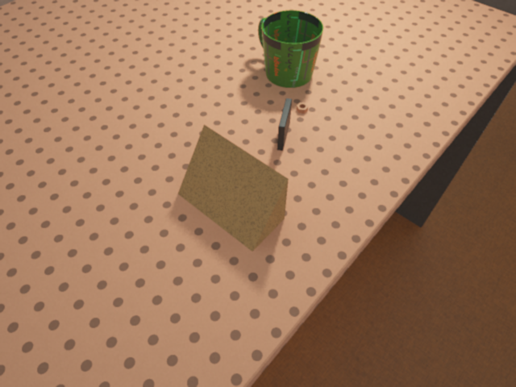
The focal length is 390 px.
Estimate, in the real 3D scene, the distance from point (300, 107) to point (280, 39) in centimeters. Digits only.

14.2

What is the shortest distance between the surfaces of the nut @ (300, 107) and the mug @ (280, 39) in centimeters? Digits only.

4.7

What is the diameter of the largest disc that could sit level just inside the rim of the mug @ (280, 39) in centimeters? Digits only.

9.5

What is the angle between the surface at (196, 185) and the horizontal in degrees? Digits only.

53

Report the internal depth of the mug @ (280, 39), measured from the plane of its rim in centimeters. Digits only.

8.0

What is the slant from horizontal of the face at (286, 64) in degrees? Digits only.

85

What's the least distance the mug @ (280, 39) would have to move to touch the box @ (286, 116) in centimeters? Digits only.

7.9

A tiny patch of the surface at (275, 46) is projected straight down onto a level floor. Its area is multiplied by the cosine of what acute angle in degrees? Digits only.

87

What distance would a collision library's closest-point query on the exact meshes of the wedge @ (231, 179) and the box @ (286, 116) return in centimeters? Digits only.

8.7

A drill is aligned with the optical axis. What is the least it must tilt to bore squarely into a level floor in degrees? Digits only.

36

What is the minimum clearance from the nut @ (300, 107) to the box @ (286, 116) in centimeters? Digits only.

2.7

